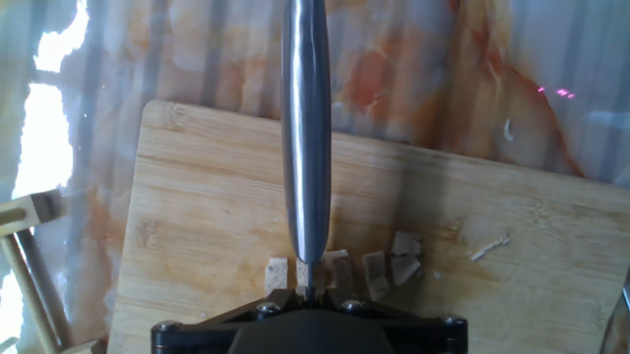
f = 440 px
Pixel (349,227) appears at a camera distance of 296 mm.
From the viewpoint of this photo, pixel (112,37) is 301 mm away.
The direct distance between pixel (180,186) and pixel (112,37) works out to 111 mm.
